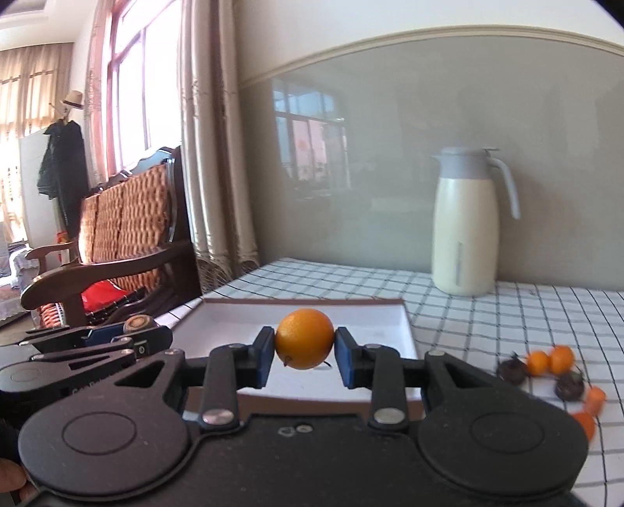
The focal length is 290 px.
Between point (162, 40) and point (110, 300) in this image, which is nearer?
point (110, 300)

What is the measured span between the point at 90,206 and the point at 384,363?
2.10 m

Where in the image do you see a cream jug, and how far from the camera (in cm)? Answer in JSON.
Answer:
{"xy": [466, 230], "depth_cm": 44.9}

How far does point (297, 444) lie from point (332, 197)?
704mm

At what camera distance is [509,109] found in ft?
1.38

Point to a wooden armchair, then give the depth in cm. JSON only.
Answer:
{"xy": [129, 242], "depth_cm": 105.8}

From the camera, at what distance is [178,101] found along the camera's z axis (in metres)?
0.74

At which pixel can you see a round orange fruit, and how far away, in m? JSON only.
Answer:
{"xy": [305, 338], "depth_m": 0.130}

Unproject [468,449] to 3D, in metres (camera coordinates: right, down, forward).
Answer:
(0.032, 0.036, 0.041)

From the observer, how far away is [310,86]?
657mm

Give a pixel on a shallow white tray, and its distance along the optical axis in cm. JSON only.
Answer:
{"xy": [394, 332], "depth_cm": 40.7}

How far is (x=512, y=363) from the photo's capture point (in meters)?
0.26

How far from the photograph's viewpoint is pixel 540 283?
47.9cm

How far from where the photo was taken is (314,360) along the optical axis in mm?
129

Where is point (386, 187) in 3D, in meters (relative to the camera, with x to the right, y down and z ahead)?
(0.185, -0.177, 0.633)

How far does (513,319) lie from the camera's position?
1.255 ft

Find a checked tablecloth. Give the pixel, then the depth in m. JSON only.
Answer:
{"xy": [488, 312], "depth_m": 0.420}

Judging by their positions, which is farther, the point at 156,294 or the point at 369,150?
the point at 156,294

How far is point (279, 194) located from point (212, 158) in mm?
220

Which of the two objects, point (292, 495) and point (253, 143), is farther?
point (253, 143)

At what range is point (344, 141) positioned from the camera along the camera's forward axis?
25.86 inches

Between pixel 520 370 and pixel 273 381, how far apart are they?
0.30 metres
